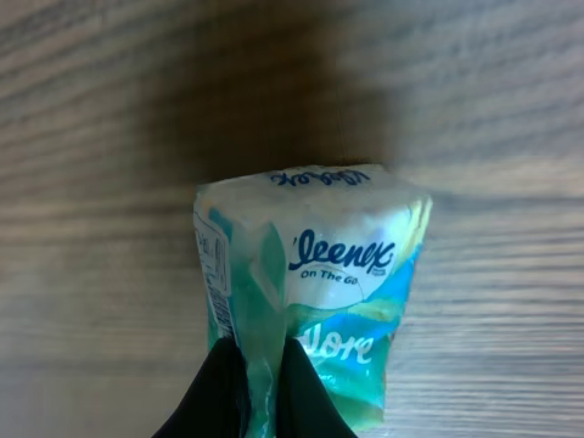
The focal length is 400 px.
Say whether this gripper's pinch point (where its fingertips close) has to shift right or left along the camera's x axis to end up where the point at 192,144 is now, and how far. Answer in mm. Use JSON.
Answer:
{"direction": "left", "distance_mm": 20}

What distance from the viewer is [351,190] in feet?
0.293

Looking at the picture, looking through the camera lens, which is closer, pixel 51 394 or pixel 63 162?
pixel 63 162

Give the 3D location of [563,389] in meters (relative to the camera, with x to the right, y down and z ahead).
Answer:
(0.096, 0.061, 0.147)

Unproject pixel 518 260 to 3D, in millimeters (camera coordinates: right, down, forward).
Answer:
(68, 13, 124)

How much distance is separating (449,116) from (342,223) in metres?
0.046

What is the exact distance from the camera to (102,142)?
0.115 metres

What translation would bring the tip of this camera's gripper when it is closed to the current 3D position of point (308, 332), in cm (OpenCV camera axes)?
(1.3, -0.7, 0.1)

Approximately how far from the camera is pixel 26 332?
15.7 centimetres

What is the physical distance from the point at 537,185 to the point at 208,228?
0.090 metres

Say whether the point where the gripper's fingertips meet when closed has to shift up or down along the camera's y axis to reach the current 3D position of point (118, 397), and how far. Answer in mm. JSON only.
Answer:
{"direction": "down", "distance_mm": 47}

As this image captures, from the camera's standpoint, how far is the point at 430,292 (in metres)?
0.132

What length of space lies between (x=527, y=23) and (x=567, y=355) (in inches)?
4.27

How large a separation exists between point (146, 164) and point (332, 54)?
0.062 metres

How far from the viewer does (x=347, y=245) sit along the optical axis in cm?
8.7

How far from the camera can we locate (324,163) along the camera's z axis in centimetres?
11.4

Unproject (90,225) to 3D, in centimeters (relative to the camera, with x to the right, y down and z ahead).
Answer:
(-6.9, 0.2, 12.9)

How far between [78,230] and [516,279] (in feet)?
0.471

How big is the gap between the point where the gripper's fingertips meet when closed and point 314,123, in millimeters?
63

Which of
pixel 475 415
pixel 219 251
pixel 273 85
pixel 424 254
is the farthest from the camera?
pixel 475 415

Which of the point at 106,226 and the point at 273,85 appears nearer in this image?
the point at 273,85

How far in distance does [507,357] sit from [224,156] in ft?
0.388

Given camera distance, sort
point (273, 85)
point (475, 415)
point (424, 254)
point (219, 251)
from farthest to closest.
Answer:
point (475, 415), point (424, 254), point (273, 85), point (219, 251)

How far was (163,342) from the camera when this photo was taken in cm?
15.3

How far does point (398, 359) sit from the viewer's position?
14.7 centimetres

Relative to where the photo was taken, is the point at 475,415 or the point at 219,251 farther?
the point at 475,415

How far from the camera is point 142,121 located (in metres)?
0.111
